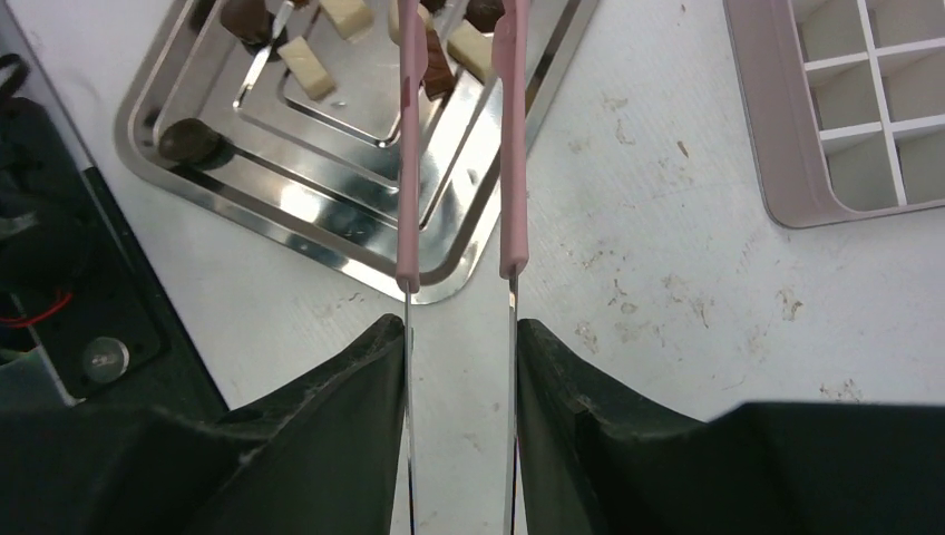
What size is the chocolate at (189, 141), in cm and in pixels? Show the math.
Physical span ≈ 3.0 cm
Edge pixels: (176, 161), (203, 123)
Apparent span = √((203 − 176)² + (161 − 123)²) = 47 px
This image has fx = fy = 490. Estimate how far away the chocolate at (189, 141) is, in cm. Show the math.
Distance from the camera = focal length × physical span / apparent span = 490 × 3.0 / 47 = 31.3 cm
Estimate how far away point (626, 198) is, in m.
0.319
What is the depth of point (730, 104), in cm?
32.2
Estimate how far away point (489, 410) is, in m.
0.312
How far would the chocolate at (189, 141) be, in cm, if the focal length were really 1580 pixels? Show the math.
Distance from the camera = focal length × physical span / apparent span = 1580 × 3.0 / 47 = 100.9 cm
